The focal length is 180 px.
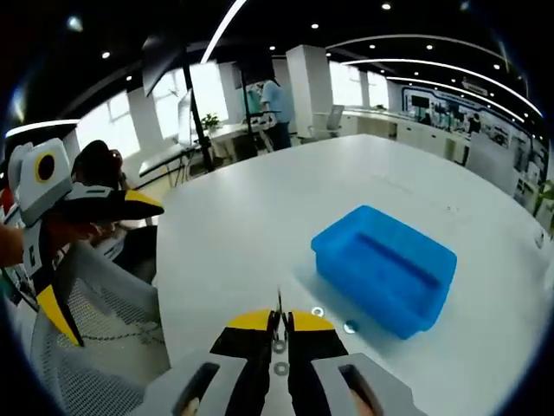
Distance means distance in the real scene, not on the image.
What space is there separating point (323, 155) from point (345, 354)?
67.1 cm

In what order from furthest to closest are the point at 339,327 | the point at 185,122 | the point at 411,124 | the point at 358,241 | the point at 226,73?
the point at 226,73 > the point at 411,124 > the point at 185,122 > the point at 358,241 > the point at 339,327

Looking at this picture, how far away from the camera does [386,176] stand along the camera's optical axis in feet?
1.48

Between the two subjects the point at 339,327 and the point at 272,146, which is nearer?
the point at 339,327

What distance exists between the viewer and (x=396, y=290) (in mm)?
185

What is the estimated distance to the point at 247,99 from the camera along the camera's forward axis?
56.01 inches

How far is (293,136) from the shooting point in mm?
3929

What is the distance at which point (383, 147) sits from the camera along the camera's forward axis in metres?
0.71

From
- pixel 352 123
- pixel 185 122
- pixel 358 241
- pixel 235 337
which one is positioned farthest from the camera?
pixel 352 123

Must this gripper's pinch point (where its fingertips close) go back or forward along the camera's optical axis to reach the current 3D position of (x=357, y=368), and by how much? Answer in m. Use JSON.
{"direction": "back", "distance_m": 0.081}

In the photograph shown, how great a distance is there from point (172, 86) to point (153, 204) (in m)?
4.61

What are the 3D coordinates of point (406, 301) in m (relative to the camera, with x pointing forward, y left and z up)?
(0.170, -0.156, -0.098)

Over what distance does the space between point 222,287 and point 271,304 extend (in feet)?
0.25

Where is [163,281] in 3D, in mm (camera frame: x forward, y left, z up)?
(246, 190, -99)

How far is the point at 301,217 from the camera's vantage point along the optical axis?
341 millimetres

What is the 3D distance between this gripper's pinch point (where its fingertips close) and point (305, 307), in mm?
85

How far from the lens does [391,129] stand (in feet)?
8.78

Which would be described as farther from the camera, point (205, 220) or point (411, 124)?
point (411, 124)

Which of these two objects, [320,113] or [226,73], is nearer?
[320,113]

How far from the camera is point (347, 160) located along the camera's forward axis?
0.57 meters

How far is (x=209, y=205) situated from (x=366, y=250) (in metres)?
0.36

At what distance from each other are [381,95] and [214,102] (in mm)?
4797

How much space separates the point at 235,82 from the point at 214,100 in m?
2.40

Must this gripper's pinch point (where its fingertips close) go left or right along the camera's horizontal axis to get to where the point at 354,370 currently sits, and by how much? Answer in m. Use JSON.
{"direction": "right", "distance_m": 0.022}

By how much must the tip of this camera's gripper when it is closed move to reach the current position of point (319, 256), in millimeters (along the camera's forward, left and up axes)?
(85, -44, 20)

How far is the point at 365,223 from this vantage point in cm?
25.6

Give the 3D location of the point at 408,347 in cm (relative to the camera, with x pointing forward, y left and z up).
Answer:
(12.6, -13.9, -13.6)
